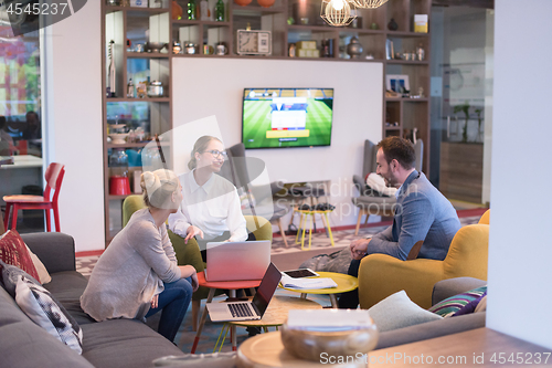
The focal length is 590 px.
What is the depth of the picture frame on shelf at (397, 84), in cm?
811.7
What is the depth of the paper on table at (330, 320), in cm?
118.8
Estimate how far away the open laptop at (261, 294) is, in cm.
291.2
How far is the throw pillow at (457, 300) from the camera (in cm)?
237.5
